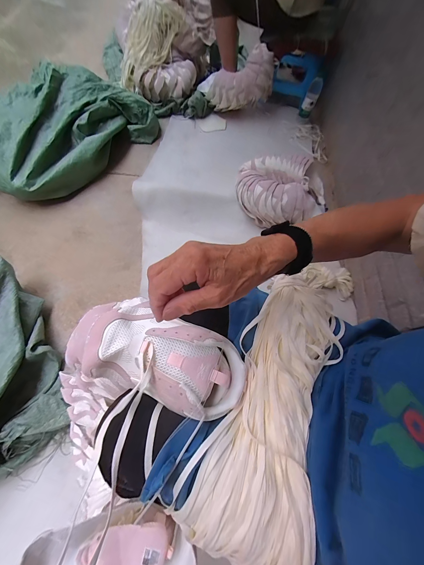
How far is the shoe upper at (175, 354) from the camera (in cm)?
34.1
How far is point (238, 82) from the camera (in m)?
1.119
